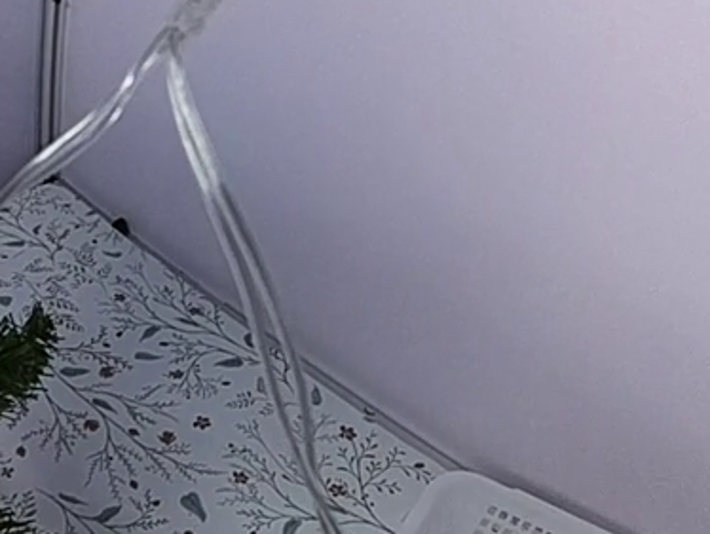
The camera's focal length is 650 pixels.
> The point at 524,500 and the point at 532,29: distance?
A) 36.8 cm
B) 56.2 cm
C) 86.0 cm
D) 131.4 cm
A) 36.8 cm
> Is the point at 234,198 at less than 60 cm from the camera?
A) No
B) Yes
A) No
> Depth reading at the point at 589,240?
A) 50.0 cm
B) 26.7 cm
A) 50.0 cm
> How far does the camera sit from the point at 532,29?
A) 88.0 cm
B) 46.8 cm
B) 46.8 cm
> Is the point at 454,268 nearer the camera than the point at 156,236, or is it the reverse?
A) the point at 156,236
B) the point at 454,268
B) the point at 454,268
